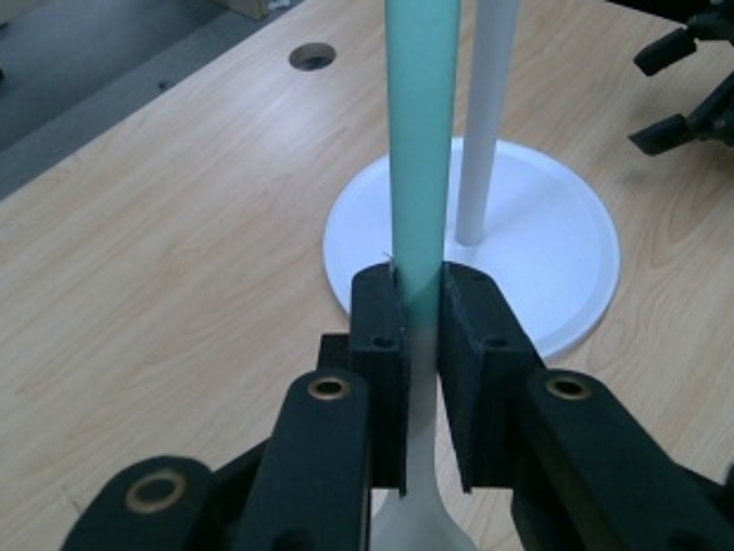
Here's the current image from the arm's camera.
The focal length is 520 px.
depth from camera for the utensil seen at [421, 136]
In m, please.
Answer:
0.081 metres
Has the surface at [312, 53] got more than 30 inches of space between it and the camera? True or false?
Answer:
False
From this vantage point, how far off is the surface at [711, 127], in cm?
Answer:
34.3 centimetres
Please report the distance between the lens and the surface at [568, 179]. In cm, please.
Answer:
39.5 centimetres
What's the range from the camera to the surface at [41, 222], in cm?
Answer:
42.6 centimetres
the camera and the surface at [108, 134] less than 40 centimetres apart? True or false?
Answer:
False
